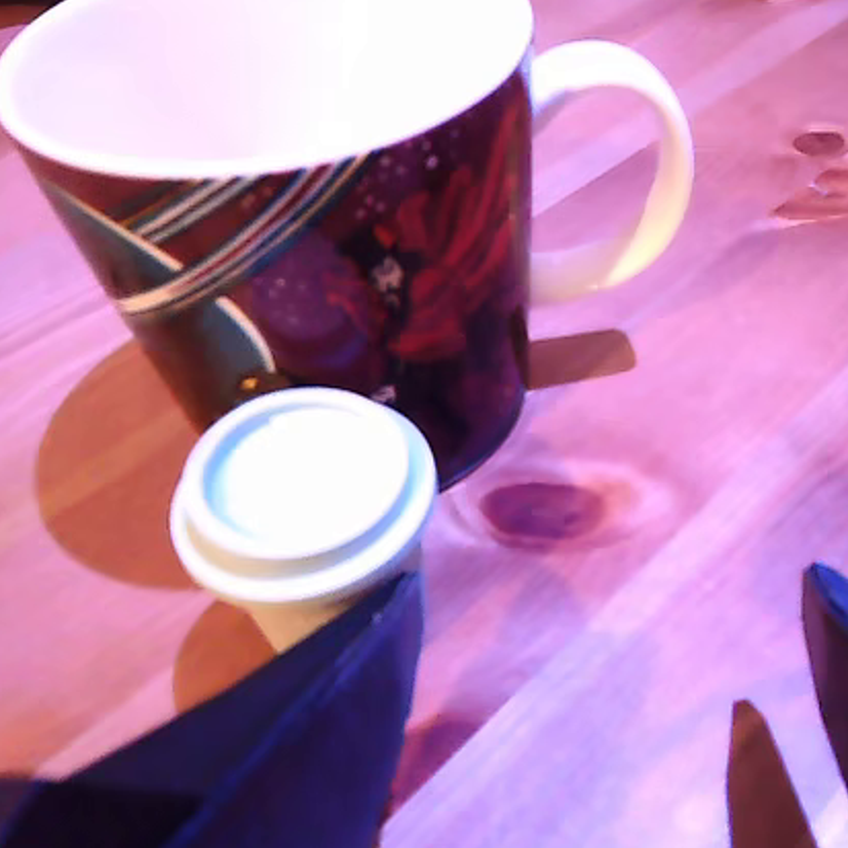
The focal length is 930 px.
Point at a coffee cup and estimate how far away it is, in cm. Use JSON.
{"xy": [302, 502], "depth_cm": 12.5}
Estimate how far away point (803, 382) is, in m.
0.199
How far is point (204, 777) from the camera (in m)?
0.081
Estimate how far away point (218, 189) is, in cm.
12.0
